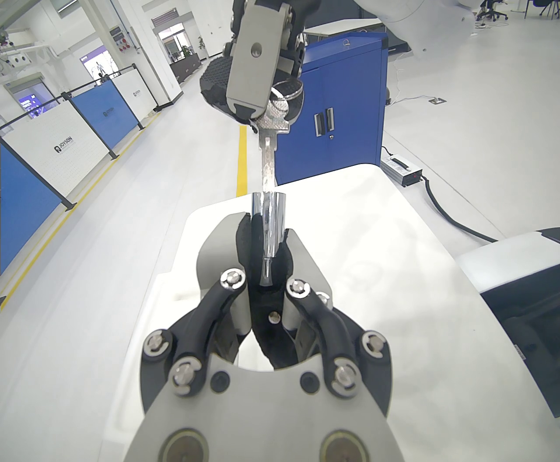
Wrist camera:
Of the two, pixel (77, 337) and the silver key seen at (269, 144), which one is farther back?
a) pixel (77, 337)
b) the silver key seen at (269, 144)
a)
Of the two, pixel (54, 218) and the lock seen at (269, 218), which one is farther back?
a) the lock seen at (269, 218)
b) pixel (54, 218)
b)
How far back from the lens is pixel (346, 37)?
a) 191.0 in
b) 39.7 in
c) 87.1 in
b)
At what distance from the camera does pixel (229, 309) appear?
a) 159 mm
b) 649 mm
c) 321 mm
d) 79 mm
d)
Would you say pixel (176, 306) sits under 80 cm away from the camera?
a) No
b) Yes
b)
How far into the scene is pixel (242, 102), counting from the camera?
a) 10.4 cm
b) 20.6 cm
a)
